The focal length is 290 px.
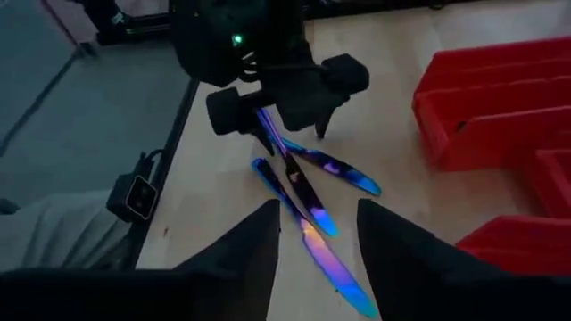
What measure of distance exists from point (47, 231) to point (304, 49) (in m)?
0.651

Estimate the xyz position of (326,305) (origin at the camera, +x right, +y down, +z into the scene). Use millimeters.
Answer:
(38, 138, 278)

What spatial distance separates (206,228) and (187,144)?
0.147 m

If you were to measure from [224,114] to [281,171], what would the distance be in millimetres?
103

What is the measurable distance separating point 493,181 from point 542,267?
0.368ft

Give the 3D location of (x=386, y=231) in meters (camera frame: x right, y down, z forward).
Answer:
(0.026, 0.018, 0.077)

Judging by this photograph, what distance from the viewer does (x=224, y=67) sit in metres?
0.231

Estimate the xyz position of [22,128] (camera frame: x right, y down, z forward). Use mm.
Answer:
(-1700, -211, 1842)

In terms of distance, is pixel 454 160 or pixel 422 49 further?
pixel 422 49

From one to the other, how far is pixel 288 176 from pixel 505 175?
251 mm

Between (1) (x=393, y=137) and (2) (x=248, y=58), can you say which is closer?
(2) (x=248, y=58)

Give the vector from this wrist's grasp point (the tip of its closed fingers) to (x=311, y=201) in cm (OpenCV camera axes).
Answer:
(1.8, 2.9, 23.4)

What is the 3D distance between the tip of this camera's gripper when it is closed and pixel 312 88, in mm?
203

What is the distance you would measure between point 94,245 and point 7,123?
1952 mm

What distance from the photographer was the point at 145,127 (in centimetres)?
166.8

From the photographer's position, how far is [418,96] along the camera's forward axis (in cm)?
35.1

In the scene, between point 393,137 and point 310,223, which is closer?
point 310,223

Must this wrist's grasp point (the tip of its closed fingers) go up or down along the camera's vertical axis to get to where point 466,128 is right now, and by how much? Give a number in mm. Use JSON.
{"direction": "up", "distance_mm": 49}

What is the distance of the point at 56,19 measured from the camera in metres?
2.167

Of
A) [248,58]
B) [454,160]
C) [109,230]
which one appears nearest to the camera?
[248,58]

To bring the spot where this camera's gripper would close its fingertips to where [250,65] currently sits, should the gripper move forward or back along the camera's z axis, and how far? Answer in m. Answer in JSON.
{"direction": "forward", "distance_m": 0.140}

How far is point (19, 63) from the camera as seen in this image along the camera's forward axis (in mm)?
2288

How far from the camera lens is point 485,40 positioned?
0.468m

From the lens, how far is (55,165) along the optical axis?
5.272 feet

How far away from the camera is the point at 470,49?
1.027ft

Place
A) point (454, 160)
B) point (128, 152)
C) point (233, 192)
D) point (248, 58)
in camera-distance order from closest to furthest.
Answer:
point (248, 58), point (454, 160), point (233, 192), point (128, 152)

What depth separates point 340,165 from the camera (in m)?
0.368
